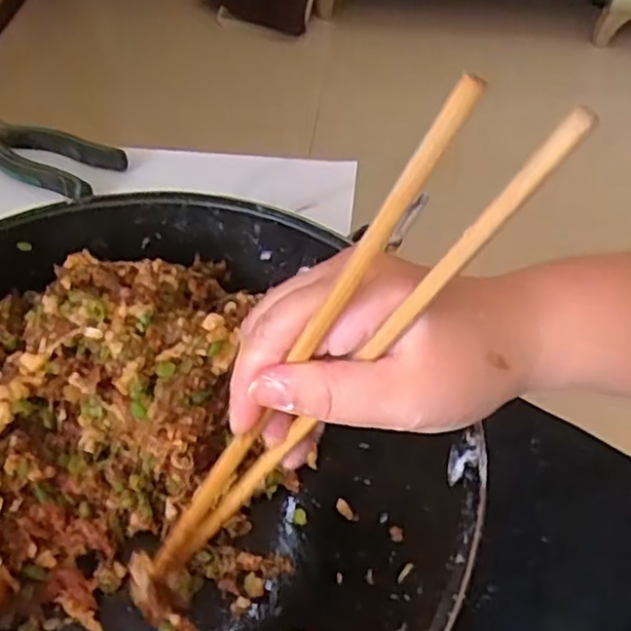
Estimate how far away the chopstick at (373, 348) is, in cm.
25.1
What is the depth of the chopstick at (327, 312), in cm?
24.8
